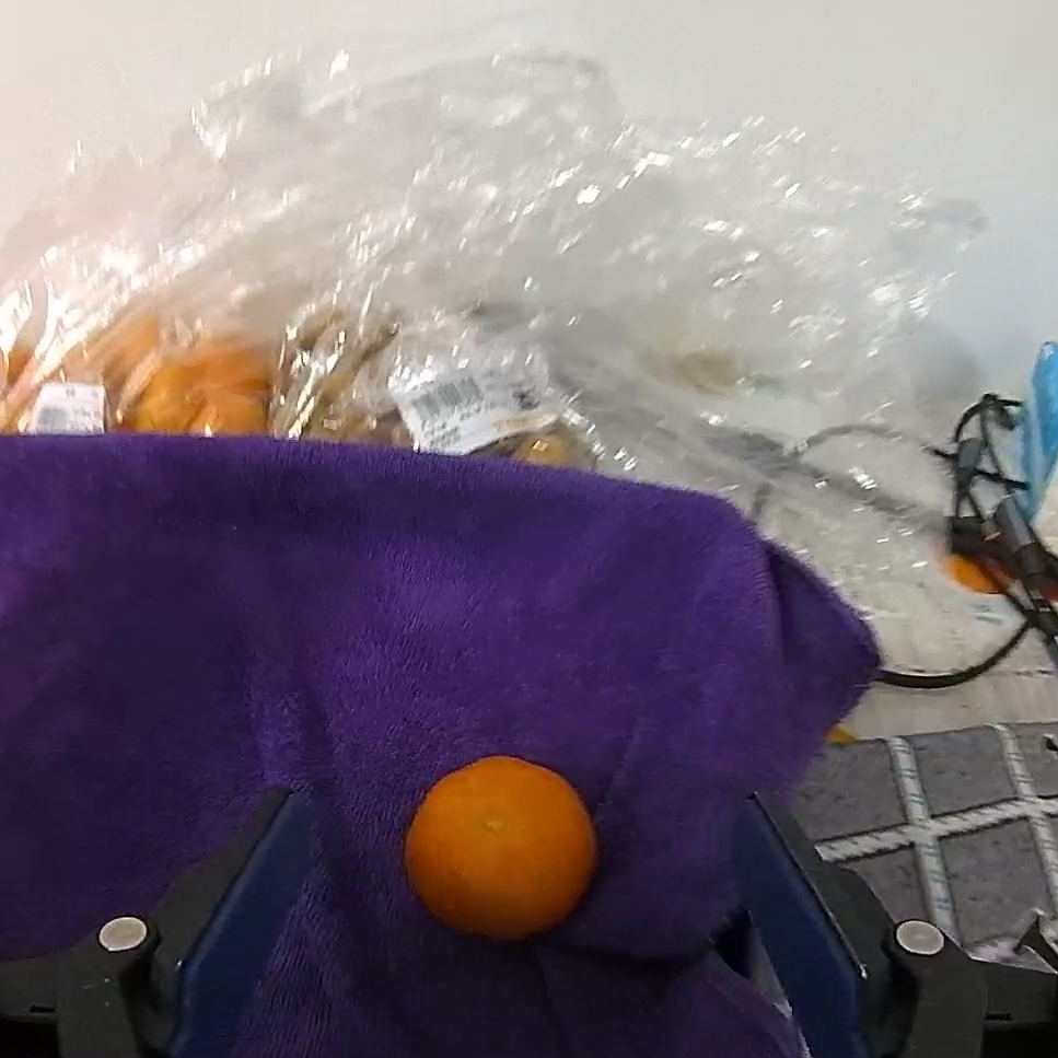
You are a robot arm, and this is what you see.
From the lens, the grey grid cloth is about 156 millimeters away.
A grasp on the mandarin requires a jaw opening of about 40 millimeters.
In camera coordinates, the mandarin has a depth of 129 millimeters.
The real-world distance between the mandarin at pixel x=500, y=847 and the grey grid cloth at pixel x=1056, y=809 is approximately 175 millimeters.
